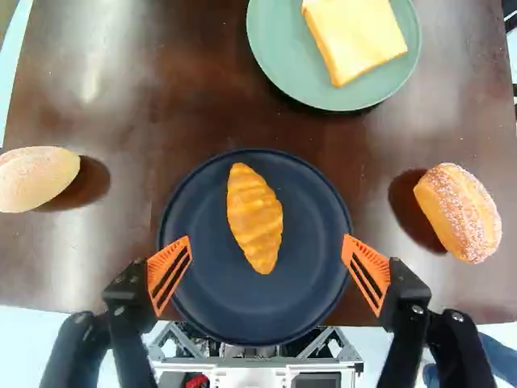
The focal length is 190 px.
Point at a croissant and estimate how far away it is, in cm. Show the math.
Position in the image: (254, 217)
Edge pixels: (252, 170), (257, 272)
Size in the image = sqrt((257 - 252)^2 + (272 - 170)^2) = 102 px
Real size: about 12.6 cm
Distance from the camera = focal length * real size / size in the image = 190 * 12.6 / 102 = 23.5 cm
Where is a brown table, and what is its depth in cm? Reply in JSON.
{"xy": [186, 105], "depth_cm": 27.9}
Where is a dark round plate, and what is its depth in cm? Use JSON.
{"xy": [256, 319], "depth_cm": 26.1}
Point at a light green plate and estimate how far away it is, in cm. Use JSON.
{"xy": [279, 68], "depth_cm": 27.6}
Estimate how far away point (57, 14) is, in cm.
27.8
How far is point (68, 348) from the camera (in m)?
0.086
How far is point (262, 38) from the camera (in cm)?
27.5
